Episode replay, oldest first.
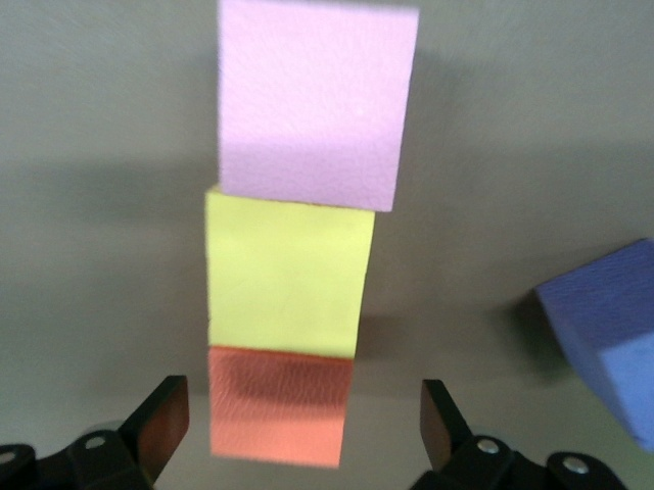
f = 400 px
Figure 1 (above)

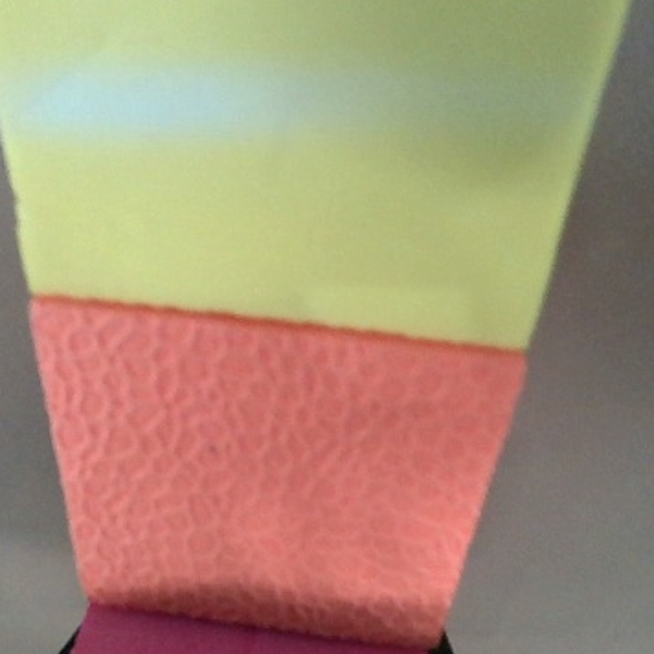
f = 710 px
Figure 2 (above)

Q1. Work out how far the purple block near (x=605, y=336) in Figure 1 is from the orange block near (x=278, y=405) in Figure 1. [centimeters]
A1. The segment joining the purple block near (x=605, y=336) in Figure 1 and the orange block near (x=278, y=405) in Figure 1 has a length of 13.9 cm.

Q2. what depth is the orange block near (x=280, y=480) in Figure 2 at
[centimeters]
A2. The orange block near (x=280, y=480) in Figure 2 lies at roughly 10.3 cm from the camera.

